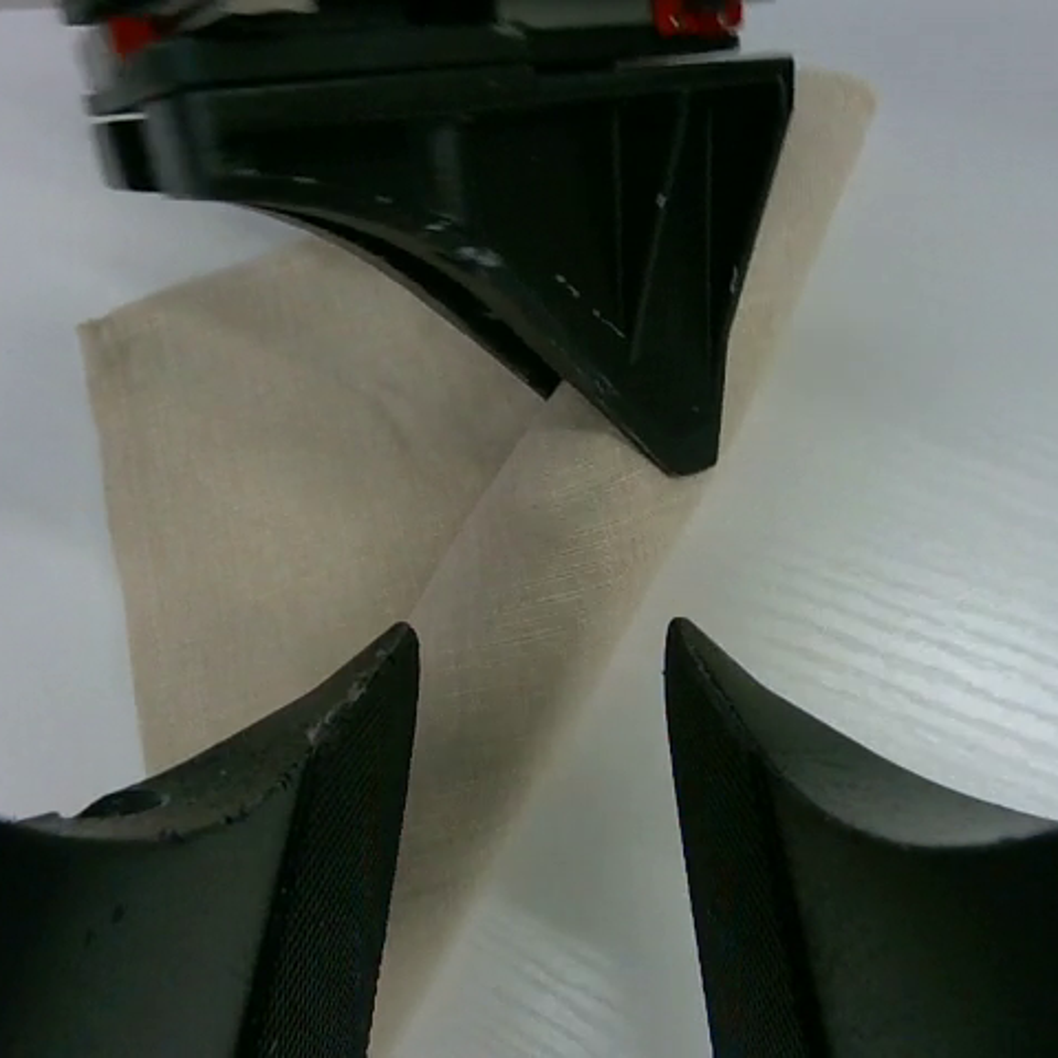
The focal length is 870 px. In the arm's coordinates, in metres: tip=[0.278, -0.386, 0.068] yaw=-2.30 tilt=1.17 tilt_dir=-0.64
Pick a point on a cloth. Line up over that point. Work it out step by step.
Cloth: at (327, 472)
Where the gripper would land: (574, 668)
Offset right in the image ≈ -0.067 m
Offset up in the image ≈ 0.054 m
Image right, in the arm's axes = (cos(yaw), sin(yaw)) = (cos(-2.30), sin(-2.30)) = (-0.666, -0.746)
Image up, in the arm's axes = (-sin(yaw), cos(yaw)) = (0.746, -0.666)
Move = offset right × image right + offset up × image up = -0.067 × (-0.666, -0.746) + 0.054 × (0.746, -0.666) = (0.085, 0.014) m
Target = tip + move = (0.278, -0.386) + (0.085, 0.014) = (0.363, -0.372) m
Length of the move = √(0.085² + 0.014²) = 0.086 m
Already lined up (within 0.02 m)? 0.086 ≥ 0.02, so no
